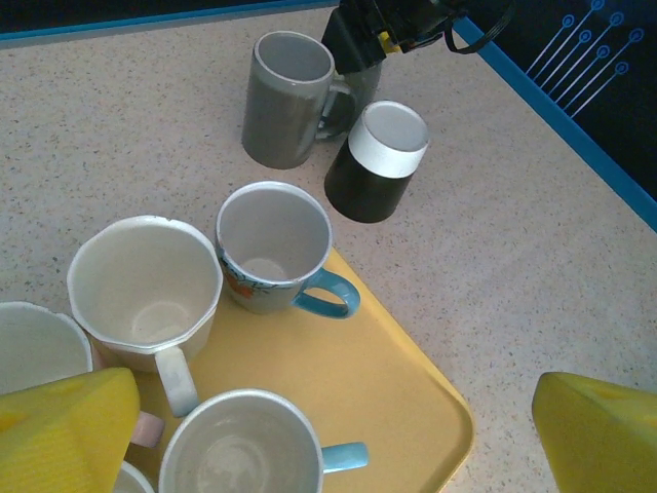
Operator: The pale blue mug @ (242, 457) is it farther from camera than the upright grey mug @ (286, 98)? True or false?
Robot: False
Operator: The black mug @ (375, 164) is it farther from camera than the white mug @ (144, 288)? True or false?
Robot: True
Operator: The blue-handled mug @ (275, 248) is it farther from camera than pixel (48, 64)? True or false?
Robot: False
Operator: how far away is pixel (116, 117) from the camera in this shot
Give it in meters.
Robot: 0.421 m
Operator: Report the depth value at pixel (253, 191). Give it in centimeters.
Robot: 29.2 cm
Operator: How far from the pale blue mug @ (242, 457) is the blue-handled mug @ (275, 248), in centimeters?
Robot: 16.4 cm
